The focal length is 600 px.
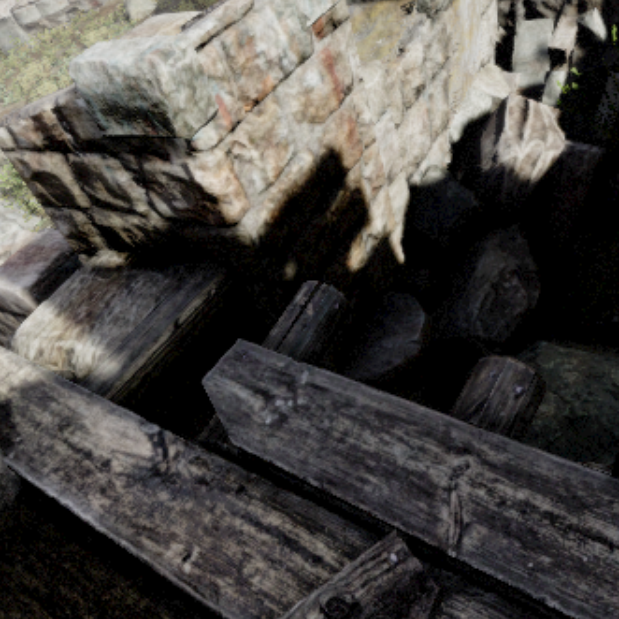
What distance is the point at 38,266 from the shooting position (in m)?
5.30

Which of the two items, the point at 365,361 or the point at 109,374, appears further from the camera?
the point at 365,361

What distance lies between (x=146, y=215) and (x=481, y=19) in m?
4.26

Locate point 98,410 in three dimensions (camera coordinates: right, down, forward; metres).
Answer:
(-0.78, 0.37, 2.20)

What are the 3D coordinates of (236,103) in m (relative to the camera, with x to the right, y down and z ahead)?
(-0.29, -0.83, 2.41)

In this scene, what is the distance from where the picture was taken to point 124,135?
236 centimetres

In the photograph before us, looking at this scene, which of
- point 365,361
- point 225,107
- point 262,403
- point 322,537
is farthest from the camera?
point 365,361

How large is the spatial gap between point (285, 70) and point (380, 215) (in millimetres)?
1257

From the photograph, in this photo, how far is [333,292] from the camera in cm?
242

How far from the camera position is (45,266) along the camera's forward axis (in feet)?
17.4

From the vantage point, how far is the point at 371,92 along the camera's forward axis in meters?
3.61

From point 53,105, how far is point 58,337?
1.00 m

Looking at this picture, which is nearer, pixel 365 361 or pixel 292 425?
pixel 292 425

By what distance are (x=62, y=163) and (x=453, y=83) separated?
143 inches

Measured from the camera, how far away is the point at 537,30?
223 inches

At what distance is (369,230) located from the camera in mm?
3574

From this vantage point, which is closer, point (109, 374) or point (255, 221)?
point (109, 374)

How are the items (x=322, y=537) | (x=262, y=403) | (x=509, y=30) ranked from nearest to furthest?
(x=322, y=537) → (x=262, y=403) → (x=509, y=30)

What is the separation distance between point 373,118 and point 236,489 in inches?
103

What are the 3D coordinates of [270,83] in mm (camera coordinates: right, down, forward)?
(-167, -967, 2564)

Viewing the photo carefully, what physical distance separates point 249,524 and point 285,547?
135 mm

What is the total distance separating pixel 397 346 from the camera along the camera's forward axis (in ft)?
11.7

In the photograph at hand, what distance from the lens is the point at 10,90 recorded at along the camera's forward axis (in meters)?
11.9
